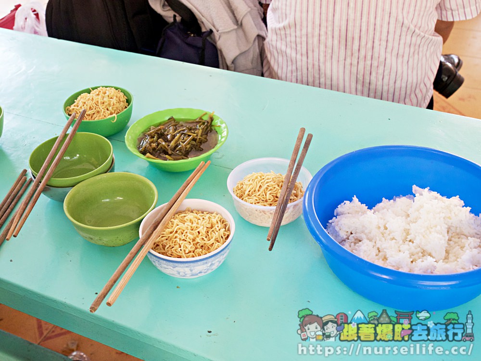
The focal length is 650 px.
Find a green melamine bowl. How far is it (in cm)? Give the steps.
Position in the image: (163, 118)
Opposite edges: (125, 137), (226, 136)
Apparent size = √((226 - 125)² + (137 - 136)²) = 101 px
True size ≈ 15.3 cm
Distance from the camera = focal length × true size / apparent size = 650 × 15.3 / 101 = 98.5 cm
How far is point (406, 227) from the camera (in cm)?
79.2
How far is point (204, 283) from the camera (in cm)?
79.8
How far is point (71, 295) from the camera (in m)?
0.787
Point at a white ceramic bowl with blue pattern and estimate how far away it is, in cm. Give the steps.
Position in the image: (193, 262)
Opposite edges: (160, 270), (228, 212)
Apparent size = √((228 - 160)² + (270 - 212)²) = 89 px
True size ≈ 10.6 cm
Distance from the camera = focal length × true size / apparent size = 650 × 10.6 / 89 = 77.4 cm
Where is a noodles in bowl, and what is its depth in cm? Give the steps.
Position in the image: (192, 239)
Opposite edges: (150, 260), (231, 217)
Apparent size = √((231 - 150)² + (260 - 217)²) = 92 px
True size ≈ 11.3 cm
Distance from the camera = focal length × true size / apparent size = 650 × 11.3 / 92 = 79.8 cm
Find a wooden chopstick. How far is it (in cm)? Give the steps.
Position in the image: (142, 242)
Opposite edges: (90, 310), (202, 161)
Apparent size = √((202 - 90)² + (310 - 161)²) = 186 px
True size ≈ 21.4 cm
Distance from the camera = focal length × true size / apparent size = 650 × 21.4 / 186 = 74.8 cm
